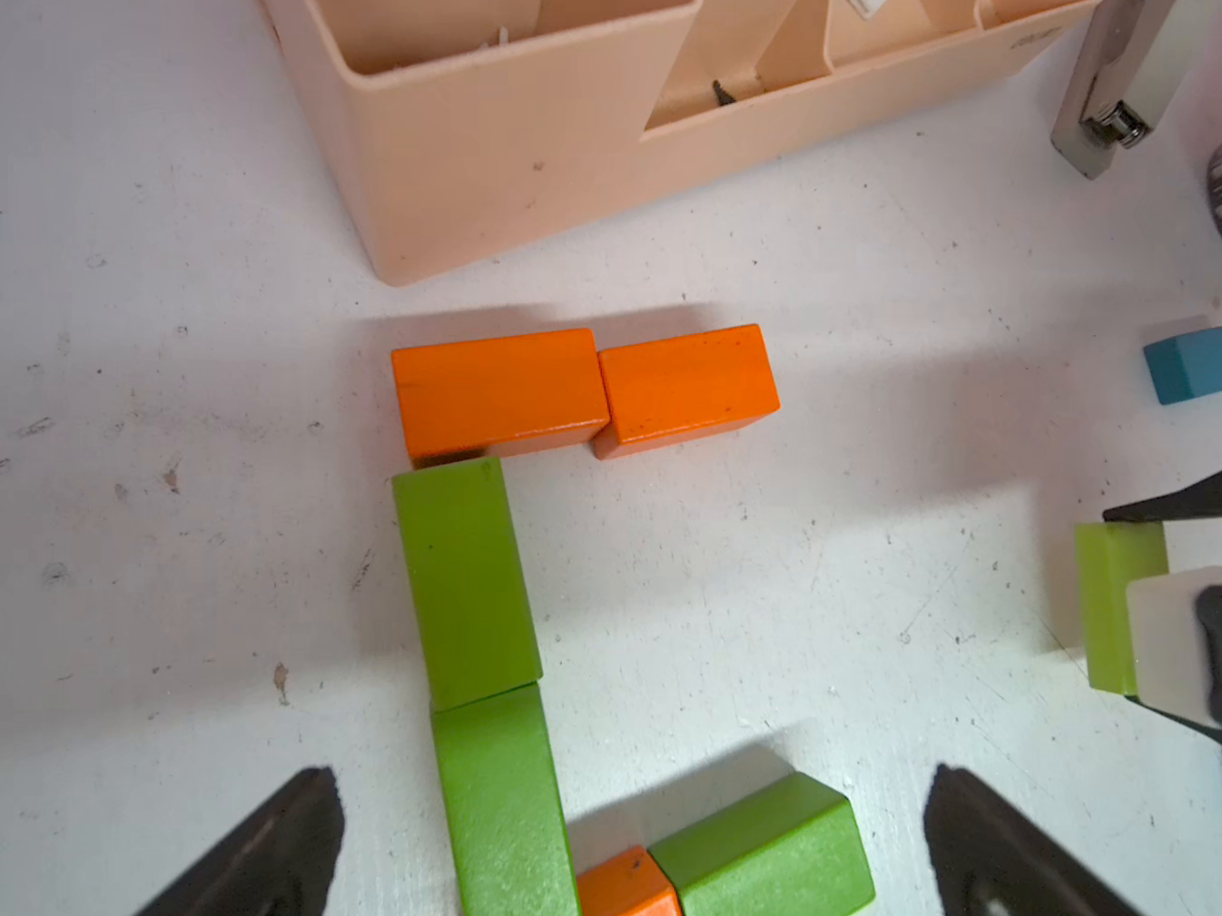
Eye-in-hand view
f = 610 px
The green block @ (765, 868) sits 174 millimeters from the camera.
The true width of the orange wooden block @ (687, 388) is 30 millimeters.
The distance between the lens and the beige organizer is 146 millimeters.
